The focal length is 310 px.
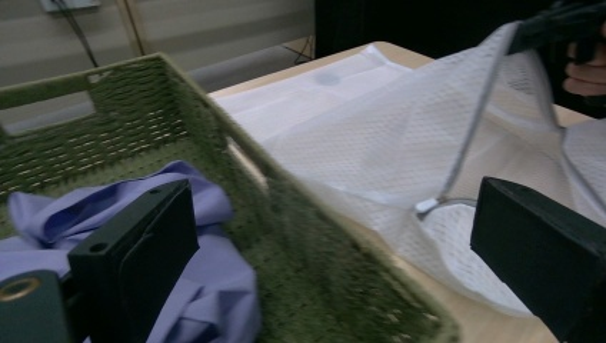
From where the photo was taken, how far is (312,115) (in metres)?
0.479

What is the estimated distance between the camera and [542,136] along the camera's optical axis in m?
0.428

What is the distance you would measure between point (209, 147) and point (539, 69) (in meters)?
0.380

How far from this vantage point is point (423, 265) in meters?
0.284

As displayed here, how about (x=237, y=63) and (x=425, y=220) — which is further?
(x=237, y=63)

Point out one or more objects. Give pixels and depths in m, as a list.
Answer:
- basket (300,243): 0.241 m
- lilac cloth (207,215): 0.248 m

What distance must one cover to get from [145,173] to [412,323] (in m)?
0.332

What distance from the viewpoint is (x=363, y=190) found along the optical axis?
1.157ft

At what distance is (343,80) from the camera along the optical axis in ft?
1.857

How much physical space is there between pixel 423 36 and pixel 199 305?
1565 millimetres

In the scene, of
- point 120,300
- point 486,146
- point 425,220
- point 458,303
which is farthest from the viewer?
point 486,146

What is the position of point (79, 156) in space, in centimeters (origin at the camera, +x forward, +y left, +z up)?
(35.1, 25.5, 1.7)

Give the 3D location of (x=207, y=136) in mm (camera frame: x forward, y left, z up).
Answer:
(332, 102, 38)

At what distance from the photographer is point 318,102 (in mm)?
507

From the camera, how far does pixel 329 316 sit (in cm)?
24.8

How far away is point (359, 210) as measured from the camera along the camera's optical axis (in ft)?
1.100

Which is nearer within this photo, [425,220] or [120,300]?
[120,300]

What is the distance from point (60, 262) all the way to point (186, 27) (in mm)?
1437
